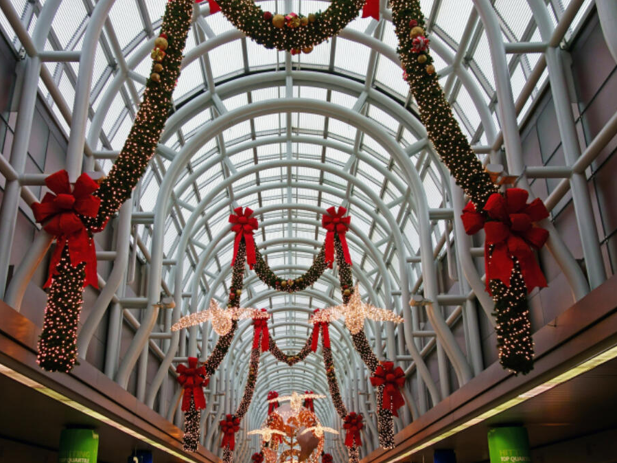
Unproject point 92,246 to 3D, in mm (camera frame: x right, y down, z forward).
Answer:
(-3510, 251, 9712)

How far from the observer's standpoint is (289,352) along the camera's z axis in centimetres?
6723

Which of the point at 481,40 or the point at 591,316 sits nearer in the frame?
the point at 591,316

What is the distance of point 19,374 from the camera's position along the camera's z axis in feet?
33.2

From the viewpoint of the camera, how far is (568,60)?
43.5 feet

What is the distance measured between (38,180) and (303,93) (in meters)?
18.7

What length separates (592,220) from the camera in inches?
437

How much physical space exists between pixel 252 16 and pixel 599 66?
675cm

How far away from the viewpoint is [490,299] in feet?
46.2

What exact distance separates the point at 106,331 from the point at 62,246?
11442 mm

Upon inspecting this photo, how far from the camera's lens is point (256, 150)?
32277 millimetres

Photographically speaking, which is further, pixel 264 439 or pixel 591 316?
pixel 264 439

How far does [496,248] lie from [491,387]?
521cm

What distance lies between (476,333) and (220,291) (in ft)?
88.2

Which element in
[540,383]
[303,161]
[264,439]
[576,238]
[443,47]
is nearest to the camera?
[540,383]

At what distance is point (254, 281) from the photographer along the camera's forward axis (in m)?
45.9

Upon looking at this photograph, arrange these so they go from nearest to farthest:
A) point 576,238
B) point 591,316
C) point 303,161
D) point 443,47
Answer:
point 591,316 < point 576,238 < point 443,47 < point 303,161

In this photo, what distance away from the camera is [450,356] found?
18.2 metres

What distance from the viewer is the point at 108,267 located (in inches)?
795

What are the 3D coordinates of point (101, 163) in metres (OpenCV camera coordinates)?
(-6.97, -2.30, 20.10)

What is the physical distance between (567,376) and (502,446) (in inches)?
210

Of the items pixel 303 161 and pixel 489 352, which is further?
pixel 303 161

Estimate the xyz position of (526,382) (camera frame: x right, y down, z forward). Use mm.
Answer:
(4003, 2784, 11460)
